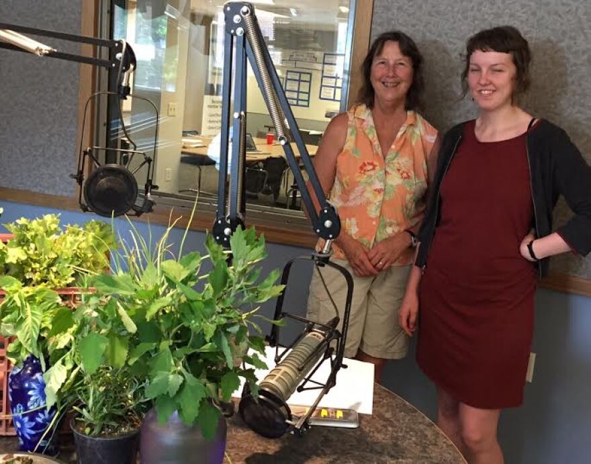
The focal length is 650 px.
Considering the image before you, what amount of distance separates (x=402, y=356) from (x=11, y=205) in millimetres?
1872

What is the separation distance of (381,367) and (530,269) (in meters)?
0.62

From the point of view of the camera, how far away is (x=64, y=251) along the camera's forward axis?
1.08 metres

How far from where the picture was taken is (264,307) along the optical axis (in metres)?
2.63

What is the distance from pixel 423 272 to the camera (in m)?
2.04

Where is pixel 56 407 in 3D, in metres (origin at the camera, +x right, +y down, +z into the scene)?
(-0.36, 0.26, 0.97)

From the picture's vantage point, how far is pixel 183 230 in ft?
9.03

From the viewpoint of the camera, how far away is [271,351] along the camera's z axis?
147 cm

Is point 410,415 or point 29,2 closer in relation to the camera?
point 410,415

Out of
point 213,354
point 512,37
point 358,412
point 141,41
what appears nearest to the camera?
point 213,354

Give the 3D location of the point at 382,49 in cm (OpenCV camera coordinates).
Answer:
(28, -58, 207)

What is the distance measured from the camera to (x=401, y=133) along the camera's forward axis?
2047mm

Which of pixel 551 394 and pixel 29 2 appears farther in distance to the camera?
pixel 29 2

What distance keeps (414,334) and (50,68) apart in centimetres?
188

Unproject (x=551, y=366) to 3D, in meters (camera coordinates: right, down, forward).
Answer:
(0.91, 0.48, 2.32)

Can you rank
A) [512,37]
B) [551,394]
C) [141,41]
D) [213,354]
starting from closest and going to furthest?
[213,354] < [512,37] < [551,394] < [141,41]

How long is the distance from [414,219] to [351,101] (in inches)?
23.5

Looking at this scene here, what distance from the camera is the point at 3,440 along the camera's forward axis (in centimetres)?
104

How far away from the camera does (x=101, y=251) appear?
3.76 feet

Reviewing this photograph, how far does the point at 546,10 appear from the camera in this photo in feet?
7.17

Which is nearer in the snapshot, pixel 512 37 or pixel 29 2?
pixel 512 37

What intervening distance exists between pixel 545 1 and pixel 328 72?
0.80 metres

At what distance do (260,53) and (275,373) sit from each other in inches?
20.6
